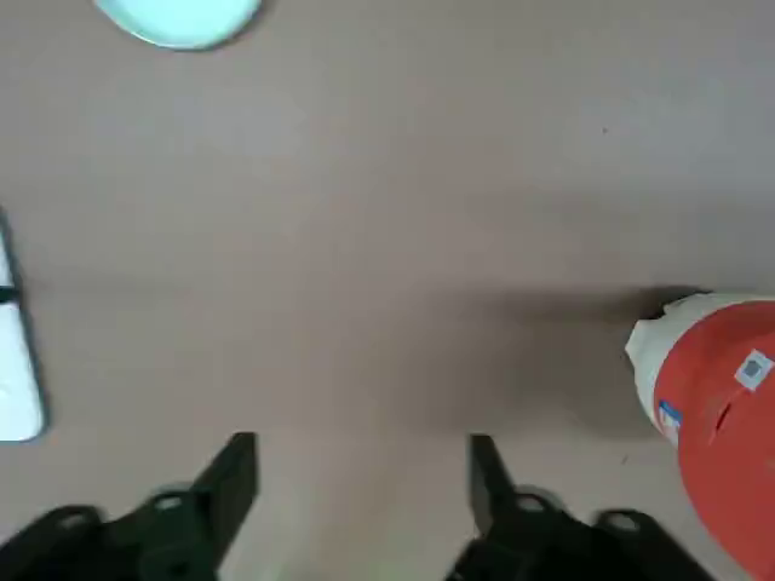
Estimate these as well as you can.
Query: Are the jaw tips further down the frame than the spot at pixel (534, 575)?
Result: No.
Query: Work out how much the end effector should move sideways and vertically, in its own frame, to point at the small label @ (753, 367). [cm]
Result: Shift 28.7 cm right and 3.0 cm down.
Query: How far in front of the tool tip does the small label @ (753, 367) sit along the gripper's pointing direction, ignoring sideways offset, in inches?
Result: Looks like 8.2 in.
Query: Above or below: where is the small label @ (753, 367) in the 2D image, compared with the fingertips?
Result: The small label @ (753, 367) appears above the fingertips in the 2D image.
